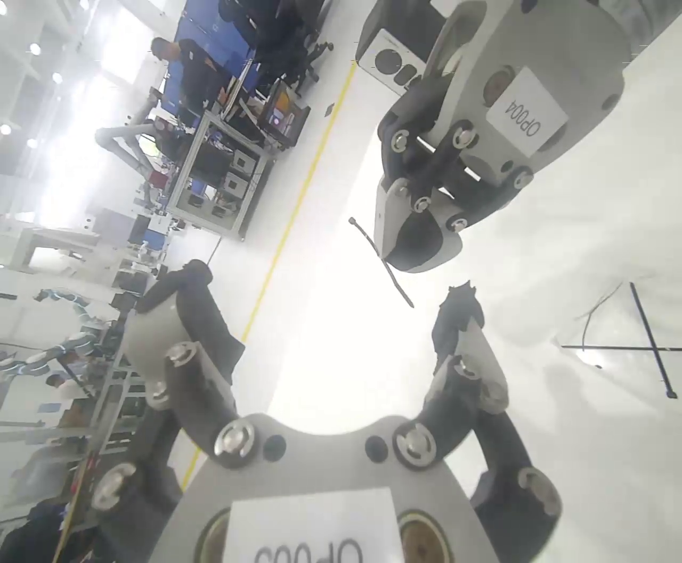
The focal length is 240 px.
Q: Determine whether the surface at 172,149 is positioned at a distance of less than 7 metres from the camera.
A: Yes
Q: Which one is more in the foreground, the surface at 265,112 or the surface at 89,389?
A: The surface at 265,112
Q: Work out how far the surface at 192,22 is from the camera's viewpoint.
A: 2.93 metres
Q: Is the surface at 54,466 more distant from the camera than 1.4 metres?
A: Yes
Q: how far is it the surface at 192,22 to the surface at 265,112
A: 1.65 metres
